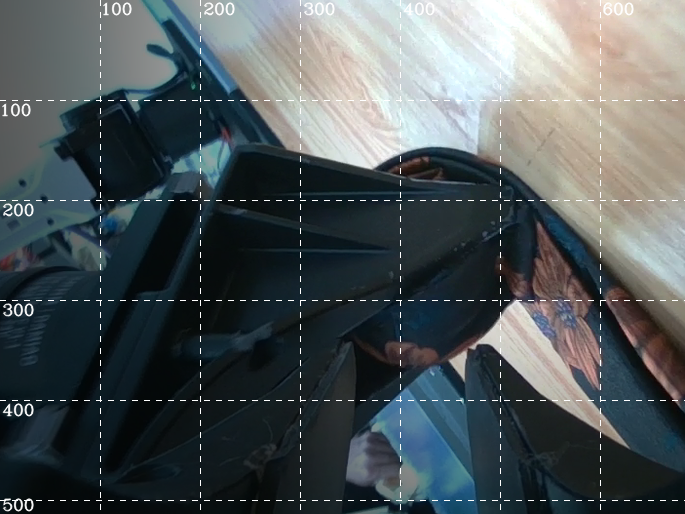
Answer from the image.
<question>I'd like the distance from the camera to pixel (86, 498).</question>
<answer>Somewhere near 0.038 m.</answer>
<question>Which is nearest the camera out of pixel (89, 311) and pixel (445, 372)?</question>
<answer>Pixel (89, 311) is nearer.</answer>
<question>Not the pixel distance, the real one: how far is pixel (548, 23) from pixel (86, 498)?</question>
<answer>Around 0.124 m.</answer>
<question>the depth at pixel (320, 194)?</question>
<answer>0.185 m or so.</answer>
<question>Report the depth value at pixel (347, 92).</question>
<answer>It's about 0.271 m away.</answer>
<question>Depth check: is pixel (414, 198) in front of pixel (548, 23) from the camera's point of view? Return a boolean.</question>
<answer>False</answer>
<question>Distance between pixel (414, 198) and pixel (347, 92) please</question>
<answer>Approximately 0.109 m.</answer>
